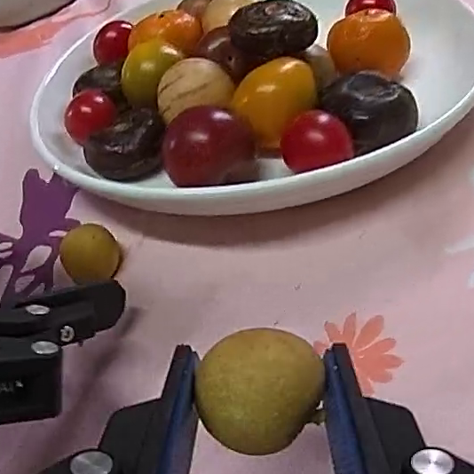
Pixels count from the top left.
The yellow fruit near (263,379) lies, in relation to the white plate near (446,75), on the left side of it in the image.
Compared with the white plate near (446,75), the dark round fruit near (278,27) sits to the left in the photo.
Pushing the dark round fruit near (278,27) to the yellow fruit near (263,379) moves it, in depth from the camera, closer
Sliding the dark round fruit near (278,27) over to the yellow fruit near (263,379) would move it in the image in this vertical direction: down.
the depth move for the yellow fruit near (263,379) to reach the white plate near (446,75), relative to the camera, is farther
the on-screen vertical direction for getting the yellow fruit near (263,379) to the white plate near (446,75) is up
